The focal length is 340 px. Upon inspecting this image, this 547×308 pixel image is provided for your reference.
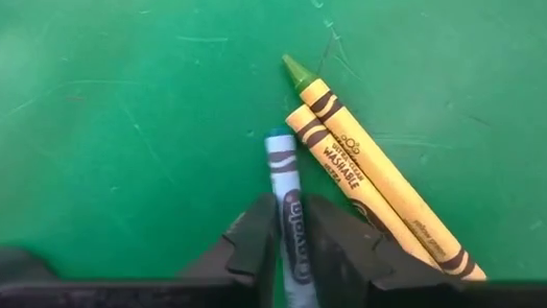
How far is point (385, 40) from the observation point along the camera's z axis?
0.354 feet

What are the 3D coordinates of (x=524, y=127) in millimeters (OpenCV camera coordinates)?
(77, -8, 106)

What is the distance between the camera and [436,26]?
0.350 feet

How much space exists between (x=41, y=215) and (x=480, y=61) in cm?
15.6

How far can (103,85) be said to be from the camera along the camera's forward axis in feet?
0.375

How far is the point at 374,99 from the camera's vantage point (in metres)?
0.109

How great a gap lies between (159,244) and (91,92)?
0.190 feet

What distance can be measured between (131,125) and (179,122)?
0.017 metres

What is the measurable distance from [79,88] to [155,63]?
29 millimetres

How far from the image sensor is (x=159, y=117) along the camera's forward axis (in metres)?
0.113

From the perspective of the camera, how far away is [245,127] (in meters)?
0.111

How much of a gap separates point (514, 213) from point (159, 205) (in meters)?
0.114

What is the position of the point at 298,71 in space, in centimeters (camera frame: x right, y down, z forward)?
(0.8, -2.6, 10.8)

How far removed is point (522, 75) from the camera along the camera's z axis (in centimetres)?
10.6

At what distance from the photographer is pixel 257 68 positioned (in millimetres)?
111

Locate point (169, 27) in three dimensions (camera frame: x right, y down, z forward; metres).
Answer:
(-0.035, -0.043, 0.112)

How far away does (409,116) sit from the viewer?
10.8 cm

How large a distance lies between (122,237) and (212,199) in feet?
0.114
